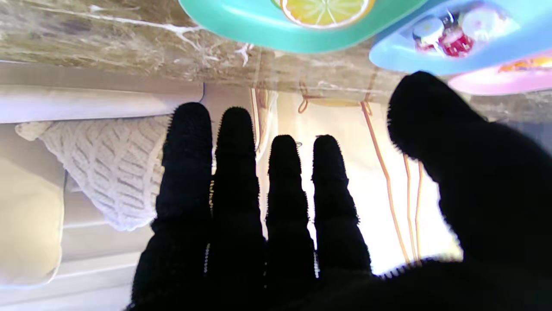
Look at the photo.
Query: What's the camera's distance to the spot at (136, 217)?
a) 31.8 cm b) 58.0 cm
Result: a
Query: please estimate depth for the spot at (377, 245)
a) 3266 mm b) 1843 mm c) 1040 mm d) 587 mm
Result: d
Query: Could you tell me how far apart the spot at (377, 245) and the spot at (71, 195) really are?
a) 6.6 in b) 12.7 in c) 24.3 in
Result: c
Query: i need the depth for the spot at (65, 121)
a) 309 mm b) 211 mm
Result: a
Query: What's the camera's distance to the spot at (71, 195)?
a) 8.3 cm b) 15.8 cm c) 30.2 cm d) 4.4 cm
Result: c
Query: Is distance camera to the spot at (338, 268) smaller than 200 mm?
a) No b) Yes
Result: b
